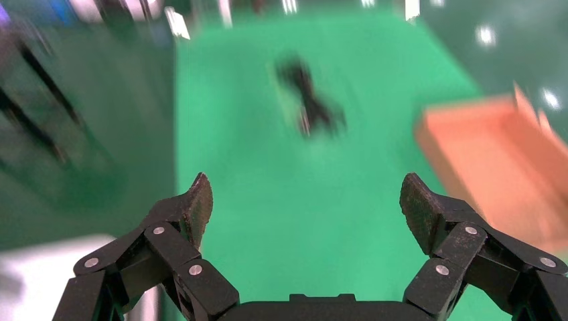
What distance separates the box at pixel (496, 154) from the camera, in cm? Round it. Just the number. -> 48
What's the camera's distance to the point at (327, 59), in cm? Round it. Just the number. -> 58
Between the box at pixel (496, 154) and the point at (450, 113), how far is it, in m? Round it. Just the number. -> 0.10
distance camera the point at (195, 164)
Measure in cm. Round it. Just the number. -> 42
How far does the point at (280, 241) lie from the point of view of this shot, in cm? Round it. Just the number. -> 37
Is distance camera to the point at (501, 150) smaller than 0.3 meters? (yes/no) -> no
